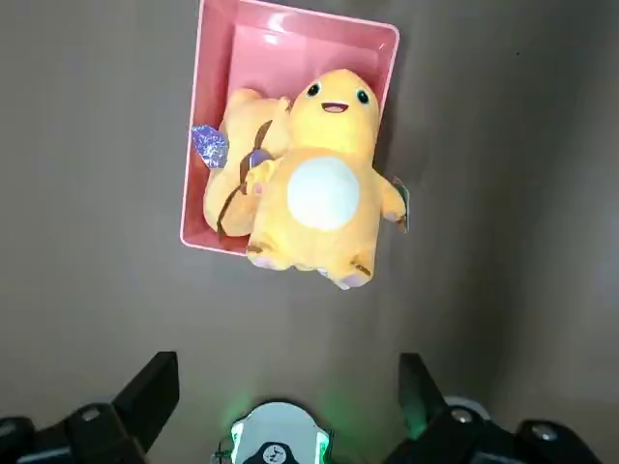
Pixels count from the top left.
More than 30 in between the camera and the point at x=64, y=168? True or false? false
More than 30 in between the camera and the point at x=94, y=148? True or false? false
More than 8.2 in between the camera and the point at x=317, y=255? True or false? true
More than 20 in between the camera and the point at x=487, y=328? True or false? true
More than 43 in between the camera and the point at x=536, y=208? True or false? false
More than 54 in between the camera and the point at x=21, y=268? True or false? false
